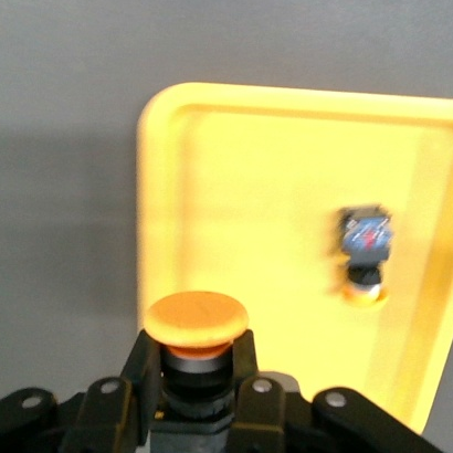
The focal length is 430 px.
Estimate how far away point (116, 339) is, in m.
0.402
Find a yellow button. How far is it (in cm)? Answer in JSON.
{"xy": [196, 324], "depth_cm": 15.0}
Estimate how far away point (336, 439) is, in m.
0.101
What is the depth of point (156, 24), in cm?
30.5
